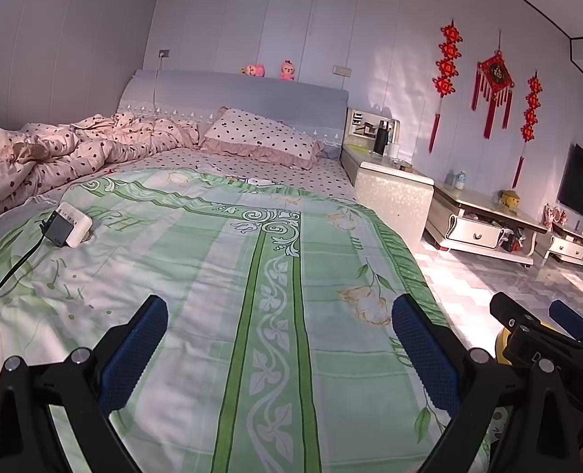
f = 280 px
how far away is the white charger block near column 79, row 228 from the camera in this shot
Answer:
About 0.48 m
please estimate depth for point column 382, row 131
Answer:
About 1.93 m
Depth-wise, which is further back, point column 436, row 101 or point column 274, row 361?
Answer:
Point column 436, row 101
Where along the depth axis is point column 167, row 85, counting from the camera?
Answer:
About 1.99 m
Distance, the white charger block near column 79, row 228 to point column 436, row 101?
Answer:
About 2.77 m
